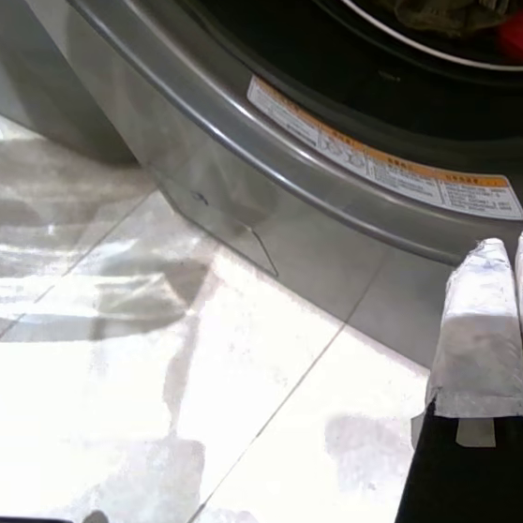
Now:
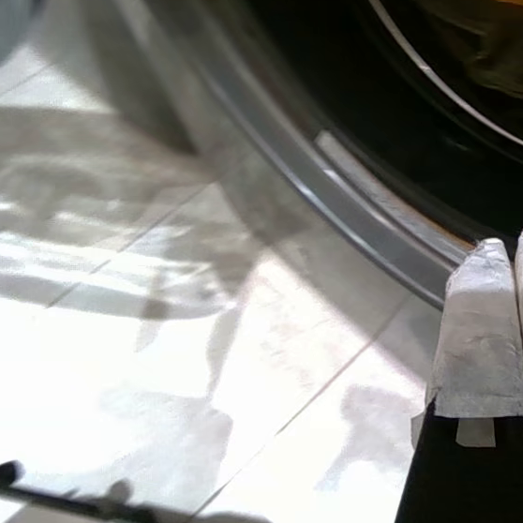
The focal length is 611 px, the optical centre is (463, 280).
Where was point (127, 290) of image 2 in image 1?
[77, 313]
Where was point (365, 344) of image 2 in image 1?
[337, 329]
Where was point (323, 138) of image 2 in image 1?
[253, 88]
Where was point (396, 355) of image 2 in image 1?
[372, 336]
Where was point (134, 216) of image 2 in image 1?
[74, 237]
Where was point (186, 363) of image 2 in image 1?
[148, 379]
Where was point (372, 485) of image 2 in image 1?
[366, 472]
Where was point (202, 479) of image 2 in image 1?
[184, 495]
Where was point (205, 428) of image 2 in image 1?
[179, 443]
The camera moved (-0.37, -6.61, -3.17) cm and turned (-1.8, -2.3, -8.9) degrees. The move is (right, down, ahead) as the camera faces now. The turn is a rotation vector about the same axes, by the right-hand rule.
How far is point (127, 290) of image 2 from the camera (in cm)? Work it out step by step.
Match in image 1: (77, 313)
Lens distortion: small
Corrected for the turn = (77, 313) rotated by (1.8, 2.3, 8.9) degrees = (111, 236)
Shift in y = 236 − 290 = -54 px
Pixels from centre = 236 − 280 = -44 px
Depth = (focal length × move down − pixels from centre × move ahead) ÷ shift = (611 × (-6.61) − (-44) × (-3.17)) ÷ (-54) = (-4038.71 − 139.48) ÷ (-54) = -4178.19 ÷ (-54) = 77.4 cm
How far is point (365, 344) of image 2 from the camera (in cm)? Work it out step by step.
Match in image 1: (337, 329)
Lens distortion: small
Corrected for the turn = (337, 329) rotated by (1.8, 2.3, 8.9) degrees = (358, 292)
Shift in y = 292 − 344 = -52 px
Pixels from centre = 292 − 280 = 12 px
Depth = (focal length × move down − pixels from centre × move ahead) ÷ shift = (611 × (-6.61) − 12 × (-3.17)) ÷ (-52) = (-4038.71 − (-38.04)) ÷ (-52) = -4000.67 ÷ (-52) = 76.9 cm
